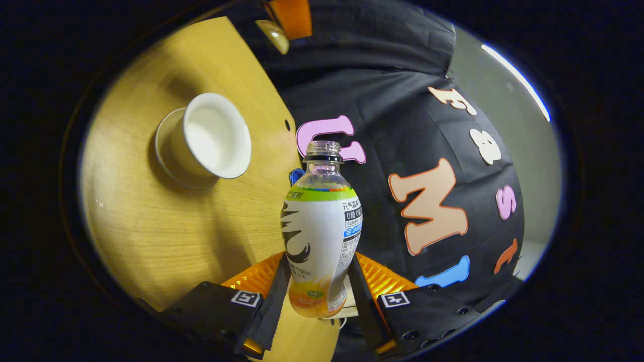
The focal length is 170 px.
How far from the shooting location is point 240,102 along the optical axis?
0.299m

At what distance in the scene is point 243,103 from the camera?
1.025ft

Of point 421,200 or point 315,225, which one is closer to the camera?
point 315,225

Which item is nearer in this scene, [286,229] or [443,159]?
[286,229]

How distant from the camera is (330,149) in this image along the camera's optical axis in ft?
0.366

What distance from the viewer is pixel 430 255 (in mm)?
567

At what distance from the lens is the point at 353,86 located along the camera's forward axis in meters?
0.801

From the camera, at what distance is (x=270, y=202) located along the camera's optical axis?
0.343 m

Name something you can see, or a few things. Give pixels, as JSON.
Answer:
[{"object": "lidless white teacup", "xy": [211, 138]}, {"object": "uncapped water bottle", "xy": [322, 226]}, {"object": "lid", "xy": [274, 32]}]

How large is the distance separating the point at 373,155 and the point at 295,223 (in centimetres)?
71.7

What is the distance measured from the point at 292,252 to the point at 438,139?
0.951 m

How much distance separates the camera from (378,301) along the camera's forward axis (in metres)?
0.061

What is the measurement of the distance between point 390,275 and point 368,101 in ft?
3.265

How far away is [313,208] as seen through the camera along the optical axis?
9.5 cm

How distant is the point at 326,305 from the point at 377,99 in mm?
1052

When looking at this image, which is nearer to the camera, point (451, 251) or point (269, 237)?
point (269, 237)

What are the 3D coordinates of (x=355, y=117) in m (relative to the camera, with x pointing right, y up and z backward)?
(0.184, 0.428, -0.814)

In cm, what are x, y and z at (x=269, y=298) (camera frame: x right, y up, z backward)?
(-2.9, -7.1, -6.4)
